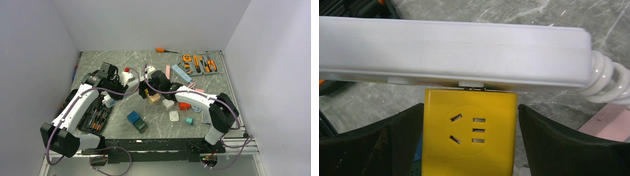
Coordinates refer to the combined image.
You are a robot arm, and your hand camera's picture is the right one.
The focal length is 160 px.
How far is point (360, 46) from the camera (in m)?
0.080
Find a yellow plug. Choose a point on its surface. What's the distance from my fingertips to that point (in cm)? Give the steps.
Where the fingertips would meet: pixel (471, 107), depth ≈ 14.9 cm
Yellow plug: pixel (469, 139), depth ≈ 9.2 cm
Forward = object depth - fingertip depth = 9.2 - 14.9 = -5.7 cm
Right of the fingertips ≈ 0.1 cm
Down from the fingertips ≈ 1.2 cm
Total distance = sqrt(forward^2 + right^2 + down^2) = sqrt((-5.7)^2 + 0.1^2 + 1.2^2) = 5.8 cm
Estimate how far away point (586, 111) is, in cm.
24.7
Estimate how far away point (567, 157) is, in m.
0.067
